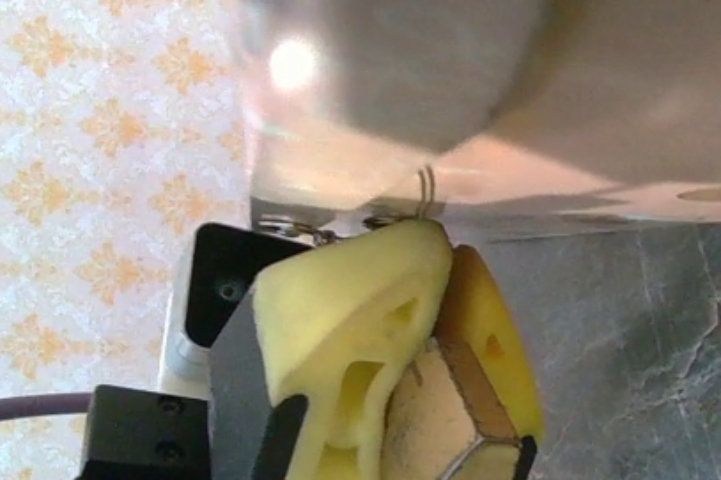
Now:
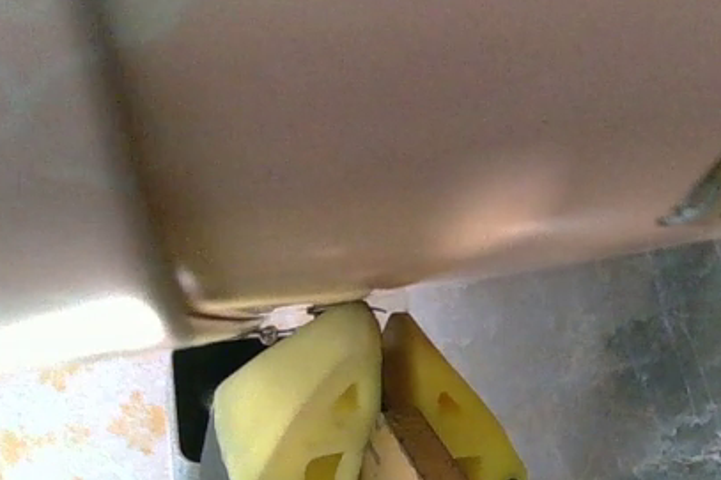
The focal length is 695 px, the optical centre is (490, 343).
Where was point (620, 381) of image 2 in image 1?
[601, 353]
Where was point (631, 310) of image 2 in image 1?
[618, 290]
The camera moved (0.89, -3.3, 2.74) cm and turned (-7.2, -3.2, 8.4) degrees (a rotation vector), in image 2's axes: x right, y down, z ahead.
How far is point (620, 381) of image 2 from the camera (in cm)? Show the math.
In image 1: (601, 353)
Lens distortion: small
With the camera's turn undone = (601, 353) rotated by (7.2, 3.2, -8.4) degrees = (636, 246)
Disparity in y = 246 - 381 = -135 px
Pixels from centre = 246 - 343 = -97 px
Depth = (focal length × move down - pixels from centre × move ahead) / disparity = (695 × (-3.3) - (-97) × 2.74) / (-135) = (-2293.5 - (-265.78)) / (-135) = -2027.72 / (-135) = 15.0 cm
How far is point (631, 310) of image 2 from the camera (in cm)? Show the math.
In image 1: (618, 290)
Lens distortion: small
With the camera's turn undone = (618, 290) rotated by (7.2, 3.2, -8.4) degrees = (645, 178)
Disparity in y = 178 - 310 = -132 px
Pixels from centre = 178 - 343 = -165 px
Depth = (focal length × move down - pixels from centre × move ahead) / disparity = (695 × (-3.3) - (-165) × 2.74) / (-132) = (-2293.5 - (-452.1)) / (-132) = -1841.4 / (-132) = 14.0 cm
